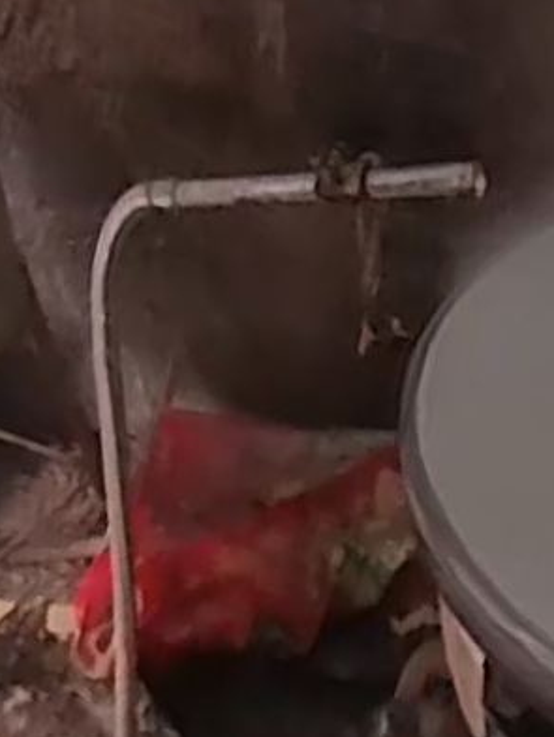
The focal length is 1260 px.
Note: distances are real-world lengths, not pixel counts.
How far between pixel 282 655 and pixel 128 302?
1.775 feet

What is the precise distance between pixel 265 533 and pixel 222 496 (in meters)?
0.38

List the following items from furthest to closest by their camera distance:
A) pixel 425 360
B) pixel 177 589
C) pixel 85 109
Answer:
1. pixel 85 109
2. pixel 177 589
3. pixel 425 360

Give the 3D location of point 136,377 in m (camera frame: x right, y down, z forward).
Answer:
(-0.206, 0.015, 1.864)

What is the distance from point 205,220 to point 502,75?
0.49m

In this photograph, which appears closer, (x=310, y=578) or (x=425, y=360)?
(x=425, y=360)

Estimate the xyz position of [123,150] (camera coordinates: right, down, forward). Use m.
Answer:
(-0.206, -0.291, 1.729)

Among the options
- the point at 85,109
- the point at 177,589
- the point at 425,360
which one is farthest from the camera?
the point at 85,109

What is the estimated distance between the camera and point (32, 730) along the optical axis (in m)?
1.52

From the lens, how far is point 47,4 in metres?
1.62

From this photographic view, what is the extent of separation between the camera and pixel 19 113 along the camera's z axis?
1.71 m

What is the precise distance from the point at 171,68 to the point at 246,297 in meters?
0.39

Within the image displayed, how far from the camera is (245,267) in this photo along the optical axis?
73.85 inches

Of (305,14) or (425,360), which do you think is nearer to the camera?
(425,360)

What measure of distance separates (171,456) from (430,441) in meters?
1.14

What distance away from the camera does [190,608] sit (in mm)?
1499

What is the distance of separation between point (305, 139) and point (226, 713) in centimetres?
73.3

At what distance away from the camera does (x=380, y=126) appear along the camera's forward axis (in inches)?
64.56

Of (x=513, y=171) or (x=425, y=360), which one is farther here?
(x=513, y=171)

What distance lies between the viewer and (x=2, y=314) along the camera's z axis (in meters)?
1.51

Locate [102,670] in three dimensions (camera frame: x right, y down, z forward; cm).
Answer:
(-20.9, 36.2, 150.4)

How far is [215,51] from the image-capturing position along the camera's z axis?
1616 millimetres

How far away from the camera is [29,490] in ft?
6.15
